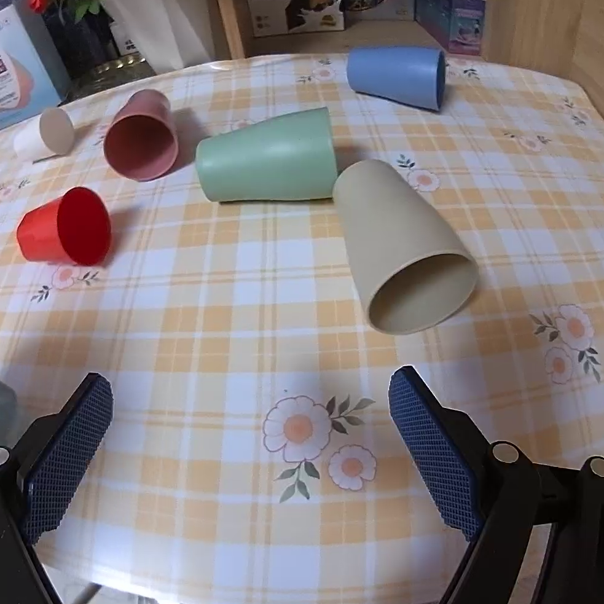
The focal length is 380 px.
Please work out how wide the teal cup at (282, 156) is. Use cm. 6.1 cm
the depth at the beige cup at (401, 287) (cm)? 23.3 cm
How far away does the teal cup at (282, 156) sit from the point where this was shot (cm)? 26.1 cm
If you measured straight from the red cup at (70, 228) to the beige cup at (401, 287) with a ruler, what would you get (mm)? 247 mm
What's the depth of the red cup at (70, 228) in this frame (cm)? 27.5 cm
